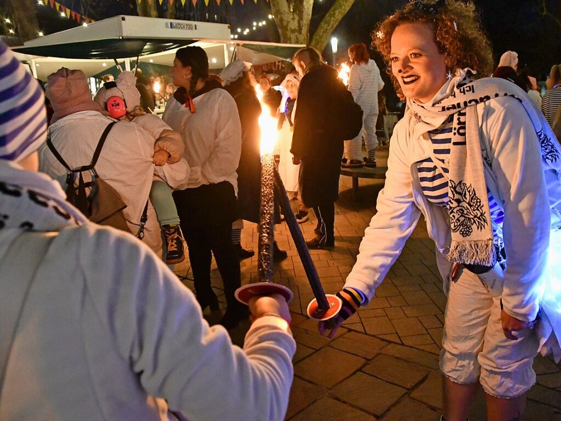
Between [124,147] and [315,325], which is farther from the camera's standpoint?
[315,325]

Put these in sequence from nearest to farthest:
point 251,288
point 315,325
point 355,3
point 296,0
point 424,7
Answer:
point 251,288, point 424,7, point 315,325, point 296,0, point 355,3

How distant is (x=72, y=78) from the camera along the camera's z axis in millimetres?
2986

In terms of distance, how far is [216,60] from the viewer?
37.1 feet

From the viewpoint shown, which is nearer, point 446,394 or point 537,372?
point 446,394

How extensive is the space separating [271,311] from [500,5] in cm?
2711

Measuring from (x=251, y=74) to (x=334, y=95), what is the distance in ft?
3.41

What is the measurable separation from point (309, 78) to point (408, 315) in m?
2.84

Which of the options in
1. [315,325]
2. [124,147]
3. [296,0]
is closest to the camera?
[124,147]

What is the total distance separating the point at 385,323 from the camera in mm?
4227

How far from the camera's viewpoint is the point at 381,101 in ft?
44.3

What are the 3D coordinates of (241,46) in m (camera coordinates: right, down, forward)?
(-0.92, -3.82, 11.20)

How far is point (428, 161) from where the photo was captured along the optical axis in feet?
7.54

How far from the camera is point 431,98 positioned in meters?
2.32

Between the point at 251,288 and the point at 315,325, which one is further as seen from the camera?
the point at 315,325

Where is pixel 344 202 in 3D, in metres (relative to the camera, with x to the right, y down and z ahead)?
(1.15, -0.15, 8.60)

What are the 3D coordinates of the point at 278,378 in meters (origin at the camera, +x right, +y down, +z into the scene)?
(0.00, 0.38, 1.08)

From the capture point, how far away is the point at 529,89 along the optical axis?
9.40 metres

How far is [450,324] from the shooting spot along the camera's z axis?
95.8 inches

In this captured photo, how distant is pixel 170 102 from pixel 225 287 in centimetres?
175

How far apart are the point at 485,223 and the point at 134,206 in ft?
7.22

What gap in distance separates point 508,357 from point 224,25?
9.28 m

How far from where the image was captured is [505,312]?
6.93 feet
